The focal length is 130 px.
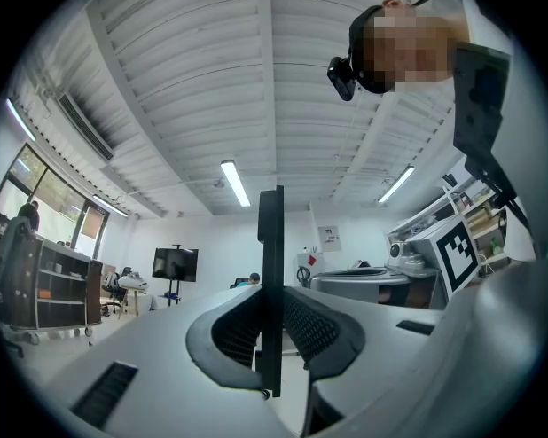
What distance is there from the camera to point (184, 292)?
2.67 meters

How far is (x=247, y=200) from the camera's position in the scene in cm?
258.0

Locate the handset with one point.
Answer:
(271,246)

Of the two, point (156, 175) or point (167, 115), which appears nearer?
point (167, 115)

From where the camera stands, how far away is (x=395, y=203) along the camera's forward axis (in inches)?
128.77

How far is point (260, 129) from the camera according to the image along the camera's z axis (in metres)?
1.68

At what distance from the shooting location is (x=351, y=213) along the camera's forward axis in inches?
126.55

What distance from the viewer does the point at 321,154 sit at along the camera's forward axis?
2.10 metres

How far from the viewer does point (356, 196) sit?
127.42 inches

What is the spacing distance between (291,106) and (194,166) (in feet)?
6.35

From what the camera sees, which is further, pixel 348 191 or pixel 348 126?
pixel 348 191

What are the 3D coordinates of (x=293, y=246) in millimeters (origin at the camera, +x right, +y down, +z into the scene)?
(450, 644, 3111)

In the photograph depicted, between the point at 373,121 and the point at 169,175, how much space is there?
12.548 ft

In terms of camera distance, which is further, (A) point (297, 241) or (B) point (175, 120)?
(A) point (297, 241)

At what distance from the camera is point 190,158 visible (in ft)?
6.55

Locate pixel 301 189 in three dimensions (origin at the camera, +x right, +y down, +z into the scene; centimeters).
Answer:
(64.1, -68.2, 297.1)

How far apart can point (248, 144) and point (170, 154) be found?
138.3cm

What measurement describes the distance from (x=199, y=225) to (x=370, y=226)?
4.64 meters
